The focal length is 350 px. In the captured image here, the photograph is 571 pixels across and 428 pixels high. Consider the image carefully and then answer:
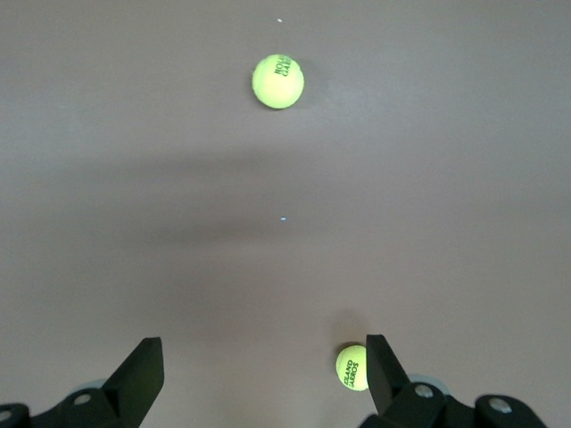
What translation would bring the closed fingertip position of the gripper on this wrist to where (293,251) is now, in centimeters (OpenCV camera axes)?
(2.0, -0.3, 39.1)

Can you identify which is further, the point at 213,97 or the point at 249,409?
the point at 249,409

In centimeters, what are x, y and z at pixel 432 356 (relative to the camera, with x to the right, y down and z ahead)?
(25.4, 24.7, 60.2)

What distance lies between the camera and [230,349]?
1.959ft

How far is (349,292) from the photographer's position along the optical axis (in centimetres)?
57.1

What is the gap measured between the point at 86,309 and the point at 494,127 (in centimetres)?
71.4

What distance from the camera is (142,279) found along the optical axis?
22.29 inches

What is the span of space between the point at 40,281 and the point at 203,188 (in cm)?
32.1

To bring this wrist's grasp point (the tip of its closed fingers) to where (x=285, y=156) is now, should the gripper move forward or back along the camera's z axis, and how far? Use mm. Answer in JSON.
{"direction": "forward", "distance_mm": 355}

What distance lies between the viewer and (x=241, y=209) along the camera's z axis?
53.8 cm

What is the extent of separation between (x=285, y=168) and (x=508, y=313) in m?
0.451

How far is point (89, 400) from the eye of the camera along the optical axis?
0.335 ft

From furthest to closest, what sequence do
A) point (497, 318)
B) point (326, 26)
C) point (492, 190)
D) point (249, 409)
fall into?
1. point (249, 409)
2. point (497, 318)
3. point (492, 190)
4. point (326, 26)

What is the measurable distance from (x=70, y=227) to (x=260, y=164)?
1.052 ft

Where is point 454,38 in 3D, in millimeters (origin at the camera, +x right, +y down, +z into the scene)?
(234, -248, 479)

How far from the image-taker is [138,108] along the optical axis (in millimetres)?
501

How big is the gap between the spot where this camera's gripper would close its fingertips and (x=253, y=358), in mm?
479

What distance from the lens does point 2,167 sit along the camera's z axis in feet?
1.710

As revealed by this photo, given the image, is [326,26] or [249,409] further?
[249,409]

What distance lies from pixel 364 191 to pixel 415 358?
12.39 inches

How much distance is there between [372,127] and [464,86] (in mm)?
142

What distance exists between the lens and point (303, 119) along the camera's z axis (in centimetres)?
50.6

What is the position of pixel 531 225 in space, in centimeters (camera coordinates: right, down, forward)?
(38.8, 1.5, 54.4)

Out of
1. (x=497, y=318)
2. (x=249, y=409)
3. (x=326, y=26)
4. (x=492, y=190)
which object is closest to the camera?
(x=326, y=26)

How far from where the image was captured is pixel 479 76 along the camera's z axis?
1.611ft

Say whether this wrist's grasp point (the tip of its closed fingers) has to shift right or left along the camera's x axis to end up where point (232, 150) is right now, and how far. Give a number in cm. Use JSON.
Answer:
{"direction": "left", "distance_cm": 7.2}
